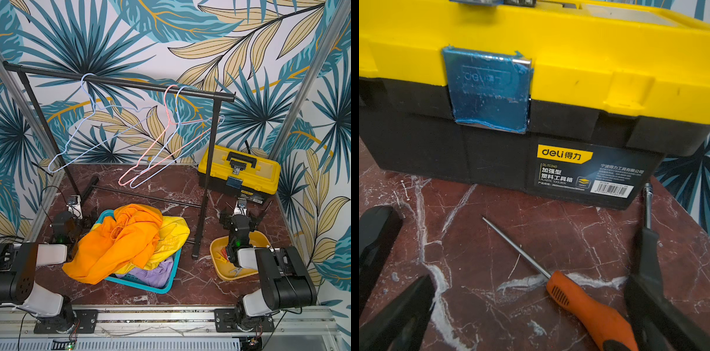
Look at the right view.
Question: Which ways, and how much each, should the gripper shift so its fingertips land on the orange-handled screwdriver located at (585, 306)?
(A) right 1.8 inches, then down 2.8 inches, then forward 1.4 inches
(B) left 1.8 inches, then down 2.8 inches, then forward 1.4 inches
(C) left 1.8 inches, then up 2.8 inches, then forward 1.4 inches
(D) right 1.8 inches, then up 2.8 inches, then forward 1.4 inches
Answer: (A)

